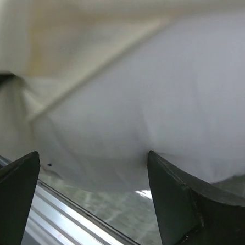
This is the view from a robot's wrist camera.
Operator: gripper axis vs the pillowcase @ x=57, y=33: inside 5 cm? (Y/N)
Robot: N
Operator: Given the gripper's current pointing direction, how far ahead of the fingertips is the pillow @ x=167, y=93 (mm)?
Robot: 14 mm
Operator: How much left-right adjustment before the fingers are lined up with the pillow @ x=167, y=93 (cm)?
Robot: right: 4.4 cm
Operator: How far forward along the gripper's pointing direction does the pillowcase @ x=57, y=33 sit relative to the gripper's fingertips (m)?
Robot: 0.034 m
